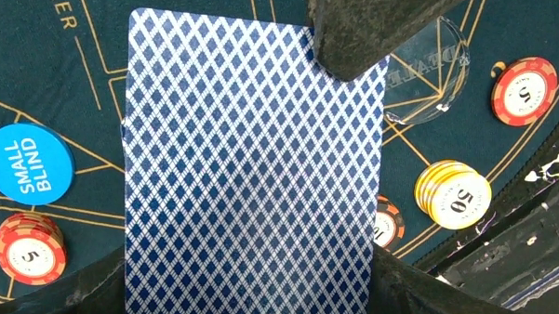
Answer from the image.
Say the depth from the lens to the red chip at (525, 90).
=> 24.3 centimeters.
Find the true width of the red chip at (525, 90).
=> 4.3 centimeters.
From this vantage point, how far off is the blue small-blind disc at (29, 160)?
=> 23.2 centimeters.
